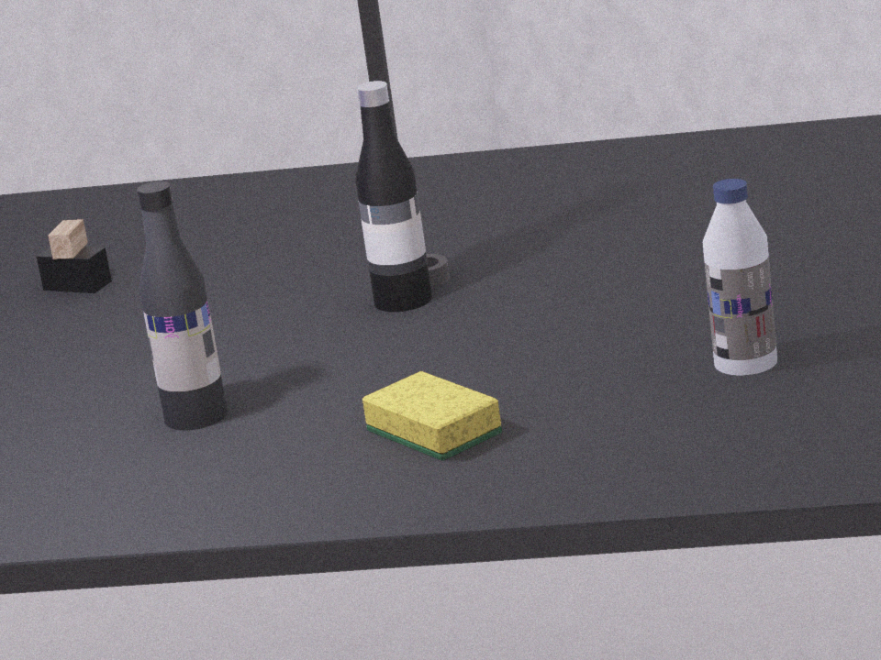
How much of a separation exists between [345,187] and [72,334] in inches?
17.76

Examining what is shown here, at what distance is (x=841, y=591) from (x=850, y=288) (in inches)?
52.52

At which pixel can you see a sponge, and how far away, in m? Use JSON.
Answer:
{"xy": [432, 415], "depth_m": 2.190}

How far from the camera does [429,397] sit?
7.307ft

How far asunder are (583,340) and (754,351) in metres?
0.198

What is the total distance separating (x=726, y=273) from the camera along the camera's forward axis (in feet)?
7.309

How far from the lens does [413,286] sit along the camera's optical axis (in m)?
2.508

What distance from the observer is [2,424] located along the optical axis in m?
2.381

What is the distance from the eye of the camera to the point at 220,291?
263.5 centimetres

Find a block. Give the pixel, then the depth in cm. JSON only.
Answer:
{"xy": [68, 238], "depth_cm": 266.2}

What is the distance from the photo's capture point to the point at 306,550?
2.071m

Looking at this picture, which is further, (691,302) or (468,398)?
(691,302)

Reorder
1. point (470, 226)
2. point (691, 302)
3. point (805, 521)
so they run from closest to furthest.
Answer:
point (805, 521)
point (691, 302)
point (470, 226)

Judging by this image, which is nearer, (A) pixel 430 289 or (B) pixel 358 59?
(A) pixel 430 289

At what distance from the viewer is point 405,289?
250.6cm

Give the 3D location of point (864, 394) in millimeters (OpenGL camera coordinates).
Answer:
(374, -57, -2193)

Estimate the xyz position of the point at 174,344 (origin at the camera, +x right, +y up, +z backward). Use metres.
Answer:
(-0.244, -0.013, -2.278)

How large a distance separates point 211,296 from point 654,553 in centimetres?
140.9

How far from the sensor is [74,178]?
4.785m
